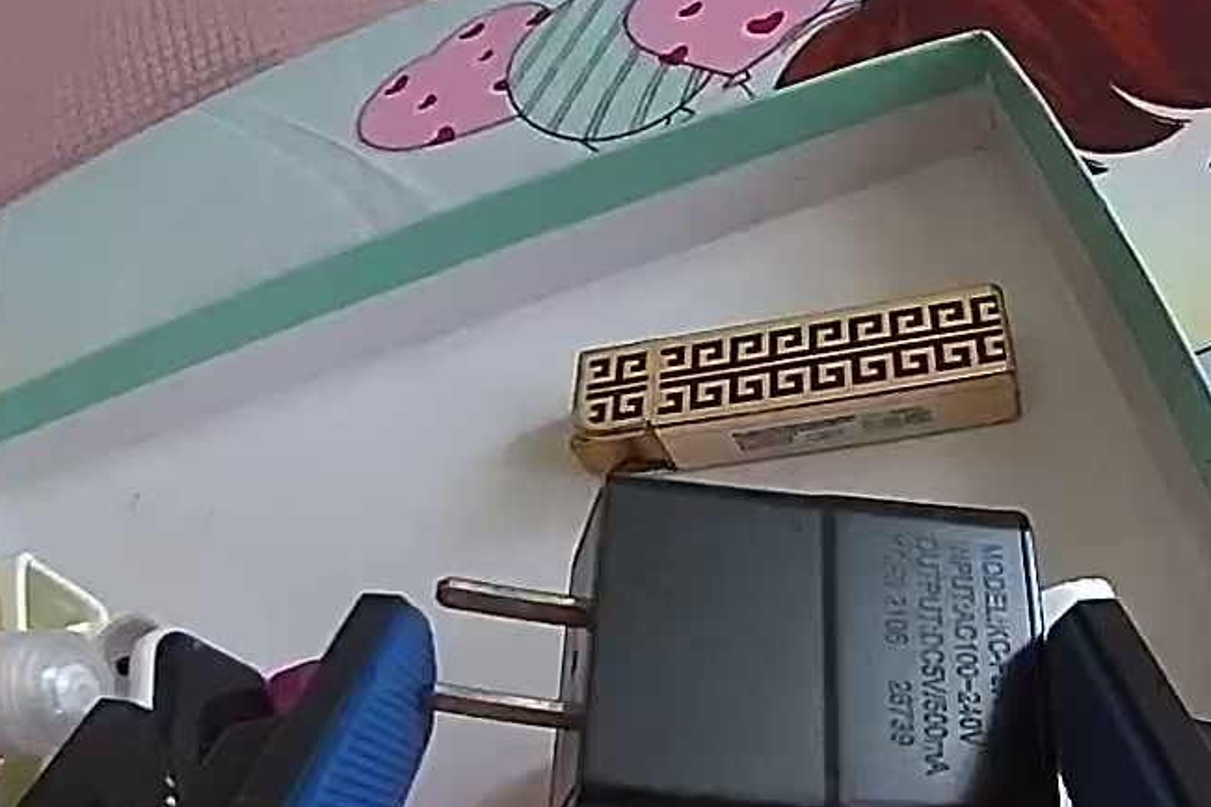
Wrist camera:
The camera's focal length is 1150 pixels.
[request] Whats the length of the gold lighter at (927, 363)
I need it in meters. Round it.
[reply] 0.08 meters.
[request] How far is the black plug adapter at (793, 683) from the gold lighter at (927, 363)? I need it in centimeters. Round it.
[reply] 9 centimeters.
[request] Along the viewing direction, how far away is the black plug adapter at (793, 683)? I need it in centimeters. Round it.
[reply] 11 centimeters.
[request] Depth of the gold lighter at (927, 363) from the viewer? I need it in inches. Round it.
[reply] 8 inches.
